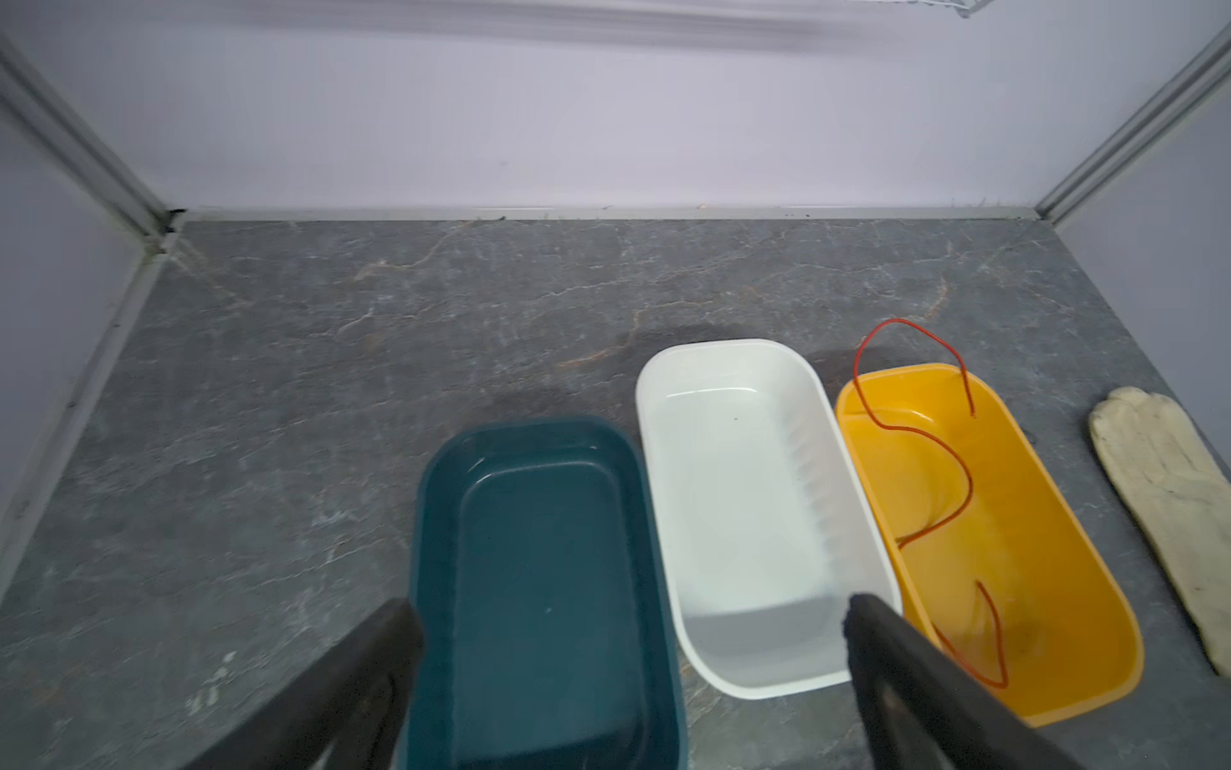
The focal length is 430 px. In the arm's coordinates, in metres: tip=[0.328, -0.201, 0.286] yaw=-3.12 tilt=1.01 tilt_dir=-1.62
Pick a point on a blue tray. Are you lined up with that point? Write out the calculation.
Blue tray: pixel (549, 675)
Where the gripper would land if lowered straight down: (580, 648)
Error right in the image ≈ -0.022 m
Error up in the image ≈ -0.016 m
Image right, in the arm's axes = (cos(yaw), sin(yaw)) = (cos(-3.12), sin(-3.12)) = (-1.000, -0.022)
Image up, in the arm's axes = (-sin(yaw), cos(yaw)) = (0.022, -1.000)
Move = error right × image right + error up × image up = -0.022 × (-1.000, -0.022) + (-0.016) × (0.022, -1.000) = (0.022, 0.016) m
New position = tip + move = (0.328, -0.201) + (0.022, 0.016) = (0.350, -0.185) m
Distance to move = √(0.022² + 0.016²) = 0.027 m
Lined up (within 0.02 m)? 0.027 ≥ 0.02, so no
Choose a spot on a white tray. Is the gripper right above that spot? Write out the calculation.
White tray: pixel (767, 525)
Where the gripper would land if lowered straight down: (580, 648)
Error right in the image ≈ 0.160 m
Error up in the image ≈ 0.087 m
Image right, in the arm's axes = (cos(yaw), sin(yaw)) = (cos(-3.12), sin(-3.12)) = (-1.000, -0.022)
Image up, in the arm's axes = (-sin(yaw), cos(yaw)) = (0.022, -1.000)
Move = error right × image right + error up × image up = 0.160 × (-1.000, -0.022) + 0.087 × (0.022, -1.000) = (-0.158, -0.091) m
New position = tip + move = (0.328, -0.201) + (-0.158, -0.091) = (0.170, -0.292) m
Distance to move = √((-0.158)² + (-0.091)²) = 0.182 m
Lined up (within 0.02 m)? 0.182 ≥ 0.02, so no
